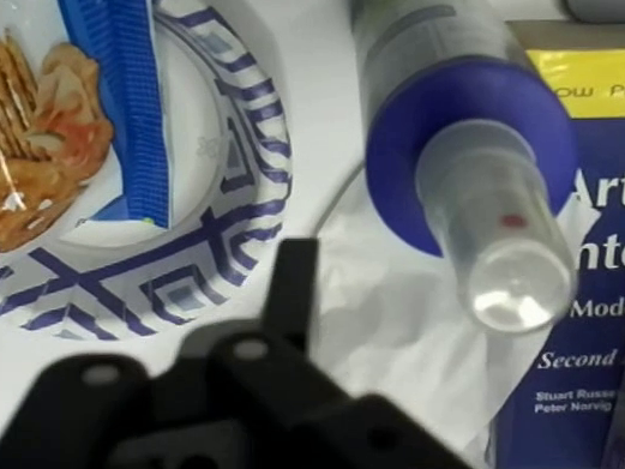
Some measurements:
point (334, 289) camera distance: 36 centimeters
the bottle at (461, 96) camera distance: 19 centimeters
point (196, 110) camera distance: 34 centimeters
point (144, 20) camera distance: 30 centimeters
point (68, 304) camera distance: 36 centimeters
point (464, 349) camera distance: 32 centimeters
